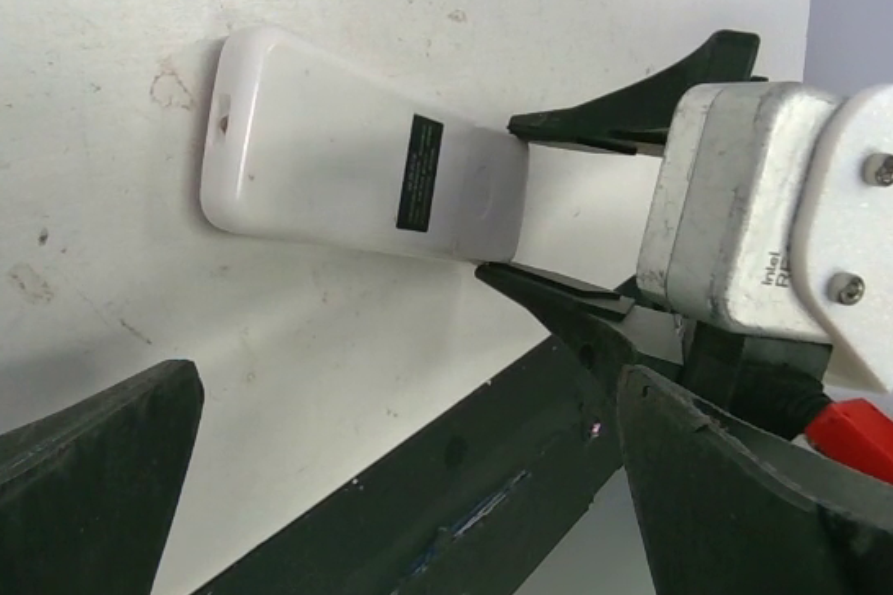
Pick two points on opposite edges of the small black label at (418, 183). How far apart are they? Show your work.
True size ≈ 3.6 cm
Edge pixels: (411, 229), (429, 119)
Size in pixels = sqrt((429 - 411)^2 + (229 - 119)^2) = 111 px
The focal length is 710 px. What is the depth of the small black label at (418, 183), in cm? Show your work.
Distance = focal length * true size / size in pixels = 710 * 3.6 / 111 = 23.0 cm
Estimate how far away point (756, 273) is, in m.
0.114
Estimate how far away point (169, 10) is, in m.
0.177
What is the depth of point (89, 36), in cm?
16.4
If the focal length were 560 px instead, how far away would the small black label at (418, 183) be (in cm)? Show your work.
Distance = focal length * true size / size in pixels = 560 * 3.6 / 111 = 18.2 cm
